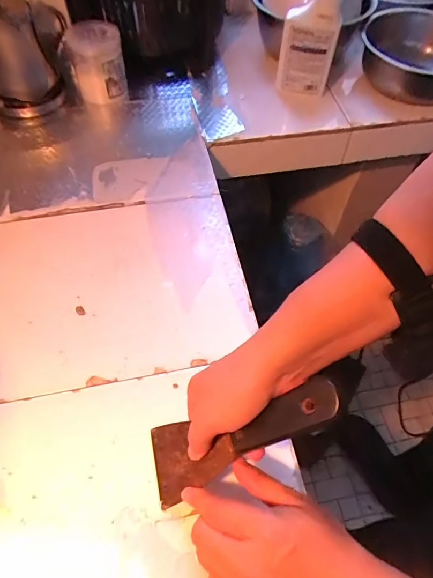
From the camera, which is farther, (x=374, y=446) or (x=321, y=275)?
(x=374, y=446)

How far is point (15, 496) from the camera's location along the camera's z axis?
1.171 feet

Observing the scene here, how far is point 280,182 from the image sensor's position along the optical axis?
3.147 ft

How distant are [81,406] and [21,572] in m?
0.140

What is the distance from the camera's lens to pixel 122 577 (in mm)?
329

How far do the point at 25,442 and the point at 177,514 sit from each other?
6.42 inches

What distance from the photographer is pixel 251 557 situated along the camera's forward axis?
27.8 centimetres

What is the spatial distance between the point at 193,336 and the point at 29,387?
180 millimetres

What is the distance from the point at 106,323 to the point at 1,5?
0.453 m

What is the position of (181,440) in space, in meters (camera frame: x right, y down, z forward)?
(-0.032, 0.139, 0.358)

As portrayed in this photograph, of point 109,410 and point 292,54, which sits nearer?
point 109,410

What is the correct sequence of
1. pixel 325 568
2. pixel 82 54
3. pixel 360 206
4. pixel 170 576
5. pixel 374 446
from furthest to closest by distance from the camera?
pixel 374 446
pixel 360 206
pixel 82 54
pixel 170 576
pixel 325 568

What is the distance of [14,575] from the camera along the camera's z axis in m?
0.326

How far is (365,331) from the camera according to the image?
0.283 m

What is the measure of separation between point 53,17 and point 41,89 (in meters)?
0.122

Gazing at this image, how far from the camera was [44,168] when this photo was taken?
582 mm

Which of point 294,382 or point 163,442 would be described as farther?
point 163,442

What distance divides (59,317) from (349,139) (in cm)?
55.2

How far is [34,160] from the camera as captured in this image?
1.947 ft

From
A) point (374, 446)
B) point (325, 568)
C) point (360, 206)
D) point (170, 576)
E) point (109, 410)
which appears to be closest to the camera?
point (325, 568)

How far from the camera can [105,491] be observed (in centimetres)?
35.9

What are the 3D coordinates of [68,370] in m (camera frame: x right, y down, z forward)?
(-0.158, 0.087, 0.419)

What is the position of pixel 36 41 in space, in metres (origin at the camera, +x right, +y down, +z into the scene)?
(-0.263, -0.360, 0.570)
